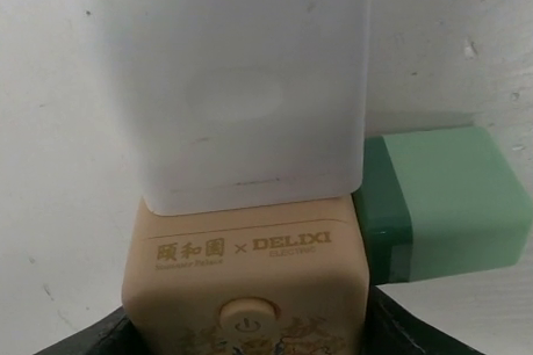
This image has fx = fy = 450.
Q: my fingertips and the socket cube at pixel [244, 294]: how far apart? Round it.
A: Something like 2 in.
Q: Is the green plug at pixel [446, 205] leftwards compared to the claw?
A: Nope.
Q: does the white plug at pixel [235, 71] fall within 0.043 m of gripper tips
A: Nope.
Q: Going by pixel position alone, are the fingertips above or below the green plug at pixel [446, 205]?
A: The fingertips appear below the green plug at pixel [446, 205] in the shot.
